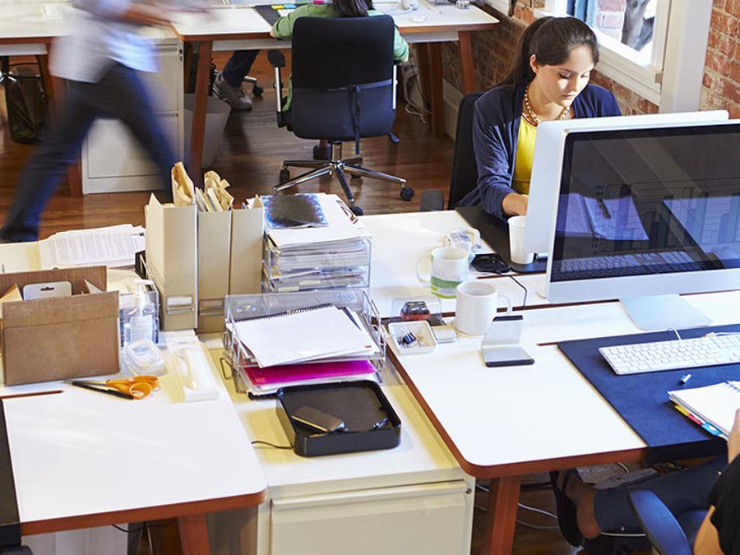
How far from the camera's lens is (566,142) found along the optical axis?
2.40 metres

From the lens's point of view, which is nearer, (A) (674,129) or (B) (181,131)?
(A) (674,129)

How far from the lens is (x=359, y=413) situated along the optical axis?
2.18 m

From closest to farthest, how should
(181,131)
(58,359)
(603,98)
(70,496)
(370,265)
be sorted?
1. (70,496)
2. (58,359)
3. (370,265)
4. (603,98)
5. (181,131)

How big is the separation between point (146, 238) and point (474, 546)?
1.10 metres

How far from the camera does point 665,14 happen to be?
3923mm

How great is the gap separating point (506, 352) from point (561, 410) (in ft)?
0.76

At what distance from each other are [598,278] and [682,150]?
1.06ft

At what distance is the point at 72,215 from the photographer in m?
4.80

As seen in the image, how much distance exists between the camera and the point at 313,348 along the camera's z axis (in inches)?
91.8

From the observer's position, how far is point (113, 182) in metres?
5.04

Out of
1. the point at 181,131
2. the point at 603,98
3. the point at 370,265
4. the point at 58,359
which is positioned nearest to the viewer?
the point at 58,359

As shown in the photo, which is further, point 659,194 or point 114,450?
point 659,194

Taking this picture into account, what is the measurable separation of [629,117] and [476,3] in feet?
10.6

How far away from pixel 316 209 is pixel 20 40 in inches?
104

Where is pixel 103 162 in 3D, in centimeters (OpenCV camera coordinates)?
(-115, -50, 499)

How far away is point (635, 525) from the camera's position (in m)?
2.57

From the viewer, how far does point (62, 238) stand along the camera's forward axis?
9.24 ft

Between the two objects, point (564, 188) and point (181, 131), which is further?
point (181, 131)

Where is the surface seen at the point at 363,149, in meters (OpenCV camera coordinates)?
(-0.03, -0.64, 5.81)

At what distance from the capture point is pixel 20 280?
2380 millimetres

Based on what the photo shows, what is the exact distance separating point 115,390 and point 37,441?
22cm

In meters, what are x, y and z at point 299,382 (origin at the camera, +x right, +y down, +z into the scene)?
(-0.14, 0.21, 2.28)
